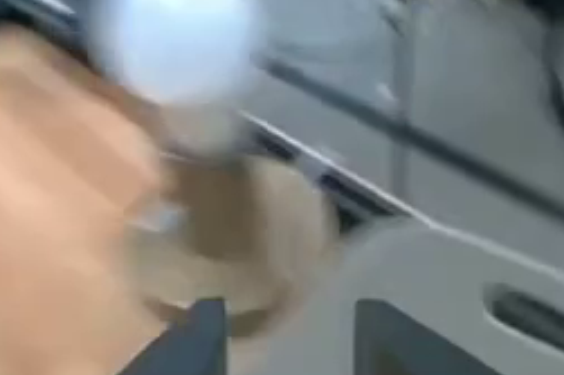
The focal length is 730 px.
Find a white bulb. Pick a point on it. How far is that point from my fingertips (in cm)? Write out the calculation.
Where the fingertips would meet: pixel (296, 332), depth ≈ 10.9 cm
White bulb: pixel (178, 21), depth ≈ 24.7 cm
Ahead = object depth - fingertip depth = 24.7 - 10.9 = 13.8 cm
Right of the fingertips ≈ -2.6 cm
Down from the fingertips ≈ -8.1 cm
Distance = √(ahead² + right² + down²) = √(13.8² + (-2.6)² + (-8.1)²) = 16.2 cm
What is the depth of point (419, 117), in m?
1.96
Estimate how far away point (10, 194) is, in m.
0.41
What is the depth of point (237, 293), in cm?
31.5
